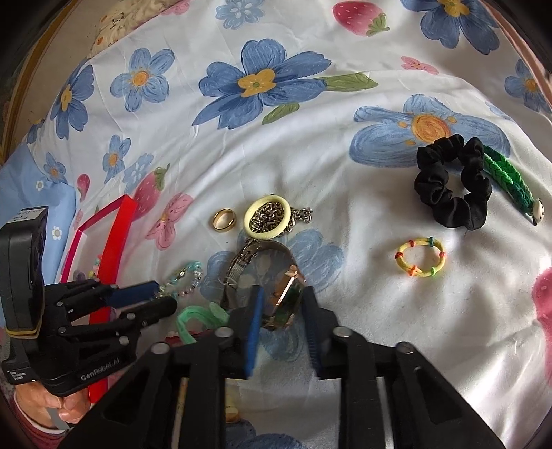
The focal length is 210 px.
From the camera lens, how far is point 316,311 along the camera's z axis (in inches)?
3.70

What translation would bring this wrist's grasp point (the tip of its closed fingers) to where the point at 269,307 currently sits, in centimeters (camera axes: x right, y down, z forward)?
(-0.7, 0.3, -1.6)

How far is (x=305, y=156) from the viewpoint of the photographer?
18.6 centimetres

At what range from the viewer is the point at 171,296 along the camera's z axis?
16.4 centimetres

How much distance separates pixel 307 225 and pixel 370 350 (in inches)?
4.00

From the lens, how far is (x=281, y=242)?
15.6 centimetres

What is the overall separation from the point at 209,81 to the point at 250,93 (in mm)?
116

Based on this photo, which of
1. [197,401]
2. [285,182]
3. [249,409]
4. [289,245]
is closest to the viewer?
[197,401]

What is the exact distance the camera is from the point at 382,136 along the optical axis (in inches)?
6.45

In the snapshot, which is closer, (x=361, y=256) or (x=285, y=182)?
(x=361, y=256)

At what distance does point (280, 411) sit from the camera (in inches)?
3.47

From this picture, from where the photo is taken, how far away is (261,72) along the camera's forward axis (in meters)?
0.325

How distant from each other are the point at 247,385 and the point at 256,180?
170 mm

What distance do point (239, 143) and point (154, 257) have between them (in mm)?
169

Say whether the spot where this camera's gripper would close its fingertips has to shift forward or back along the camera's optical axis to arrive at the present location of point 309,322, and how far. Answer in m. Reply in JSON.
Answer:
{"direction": "back", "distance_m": 0.038}

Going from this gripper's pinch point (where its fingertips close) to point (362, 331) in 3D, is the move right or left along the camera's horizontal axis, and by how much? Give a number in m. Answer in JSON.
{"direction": "right", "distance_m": 0.043}

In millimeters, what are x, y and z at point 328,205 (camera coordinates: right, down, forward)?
(36, -23, 152)

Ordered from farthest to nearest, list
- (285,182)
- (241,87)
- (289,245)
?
(241,87) > (285,182) > (289,245)

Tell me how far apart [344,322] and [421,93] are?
0.293m

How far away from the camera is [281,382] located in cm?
10.0

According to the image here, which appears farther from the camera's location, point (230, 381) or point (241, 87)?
point (241, 87)

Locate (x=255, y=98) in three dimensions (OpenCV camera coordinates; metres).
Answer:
(-0.042, -0.240, 0.312)

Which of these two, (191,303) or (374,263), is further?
(191,303)

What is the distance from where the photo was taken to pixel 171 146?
342 millimetres

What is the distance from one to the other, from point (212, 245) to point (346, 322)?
5.00 inches

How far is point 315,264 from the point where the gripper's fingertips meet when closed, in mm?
29

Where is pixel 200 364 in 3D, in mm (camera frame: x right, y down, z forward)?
(-27, 43, 58)
